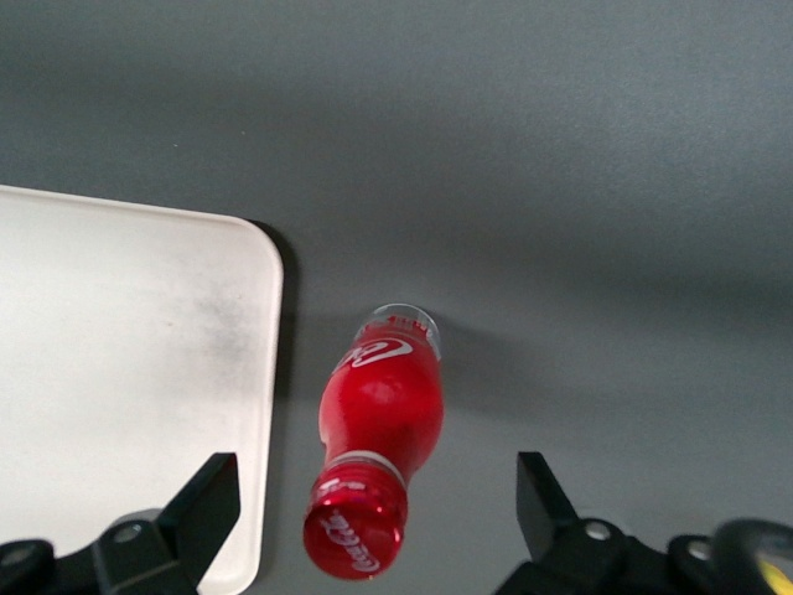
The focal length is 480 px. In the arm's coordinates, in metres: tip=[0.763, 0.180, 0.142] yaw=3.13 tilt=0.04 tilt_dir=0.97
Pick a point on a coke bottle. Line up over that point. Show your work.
Coke bottle: pixel (377, 403)
Where the gripper would land: (372, 462)
Gap right in the picture ≈ 0.001 m
Gap up in the picture ≈ 0.013 m
Picture right, in the arm's axes = (cos(yaw), sin(yaw)) = (cos(3.13), sin(3.13)) = (-1.000, 0.012)
Picture up, in the arm's axes = (-sin(yaw), cos(yaw)) = (-0.012, -1.000)
Move = gap right × picture right + gap up × picture up = 0.001 × (-1.000, 0.012) + 0.013 × (-0.012, -1.000) = (-0.001, -0.013) m
Goal = tip + move = (0.763, 0.180) + (-0.001, -0.013) = (0.762, 0.167) m
Length of the move = √((-0.001)² + (-0.013)²) = 0.013 m
Lined up before the move (within 0.02 m)? 0.013 < 0.02, so yes
